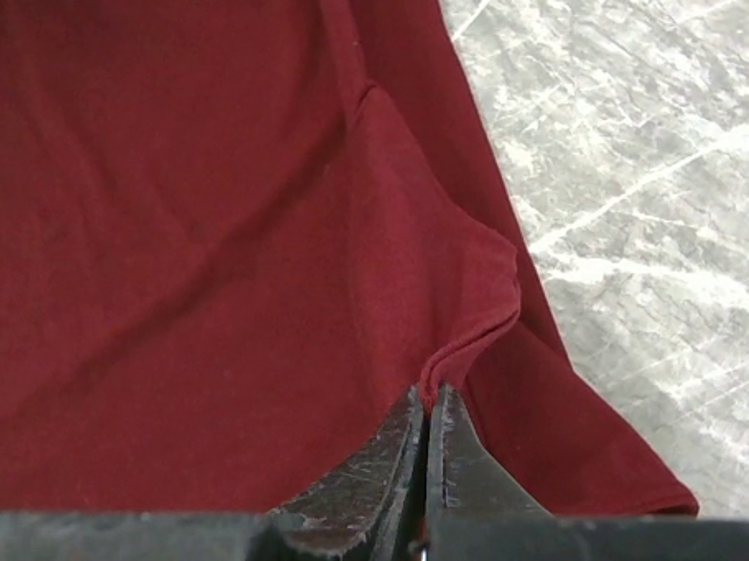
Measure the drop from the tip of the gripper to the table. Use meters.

0.195 meters.

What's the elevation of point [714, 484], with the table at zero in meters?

0.000 meters.

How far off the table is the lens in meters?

0.345 meters.

